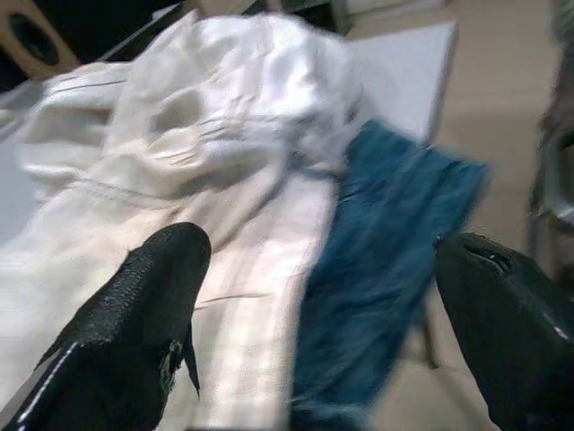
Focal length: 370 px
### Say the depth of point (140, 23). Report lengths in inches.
35.1 inches

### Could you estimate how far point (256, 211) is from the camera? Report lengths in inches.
7.6 inches

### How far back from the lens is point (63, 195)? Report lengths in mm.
218 millimeters

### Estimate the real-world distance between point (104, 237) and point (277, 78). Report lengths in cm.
13.8 centimeters

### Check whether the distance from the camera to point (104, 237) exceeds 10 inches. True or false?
False

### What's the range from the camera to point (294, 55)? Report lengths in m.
0.243 meters

